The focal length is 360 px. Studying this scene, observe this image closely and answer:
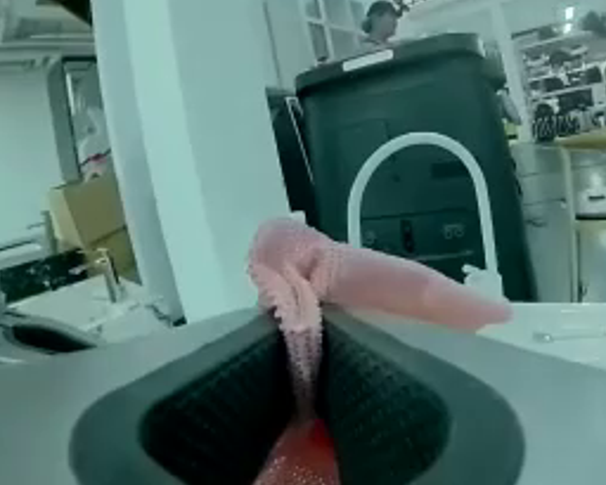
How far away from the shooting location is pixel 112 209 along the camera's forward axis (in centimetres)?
164.5

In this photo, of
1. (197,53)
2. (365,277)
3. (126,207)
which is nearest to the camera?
(365,277)

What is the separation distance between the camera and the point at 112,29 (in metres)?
1.338

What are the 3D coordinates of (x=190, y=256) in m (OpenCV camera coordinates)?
(-0.258, 0.039, 0.828)

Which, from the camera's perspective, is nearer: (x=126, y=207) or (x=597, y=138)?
(x=597, y=138)

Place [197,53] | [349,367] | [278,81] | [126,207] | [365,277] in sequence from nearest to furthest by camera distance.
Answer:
[349,367] → [365,277] → [197,53] → [126,207] → [278,81]

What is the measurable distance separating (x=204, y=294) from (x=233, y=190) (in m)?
0.254

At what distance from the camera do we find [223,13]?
2.298 feet

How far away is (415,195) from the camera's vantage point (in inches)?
35.10

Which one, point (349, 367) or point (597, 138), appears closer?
point (349, 367)

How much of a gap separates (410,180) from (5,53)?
428.0 cm

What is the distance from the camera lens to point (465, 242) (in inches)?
34.56

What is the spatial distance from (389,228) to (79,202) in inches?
55.71

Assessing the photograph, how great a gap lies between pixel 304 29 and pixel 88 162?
5.217ft

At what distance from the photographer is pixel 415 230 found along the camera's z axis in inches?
36.33

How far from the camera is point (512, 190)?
826 mm

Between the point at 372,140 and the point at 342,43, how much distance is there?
71.07 inches

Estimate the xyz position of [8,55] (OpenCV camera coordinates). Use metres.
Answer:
(-3.185, -1.735, 2.799)

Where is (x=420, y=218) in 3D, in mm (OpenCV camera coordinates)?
(302, -53, 907)

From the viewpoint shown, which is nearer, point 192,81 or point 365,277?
point 365,277

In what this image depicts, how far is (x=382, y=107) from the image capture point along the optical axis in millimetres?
847

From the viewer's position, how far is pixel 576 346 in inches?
18.89

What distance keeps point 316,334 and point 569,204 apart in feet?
4.214
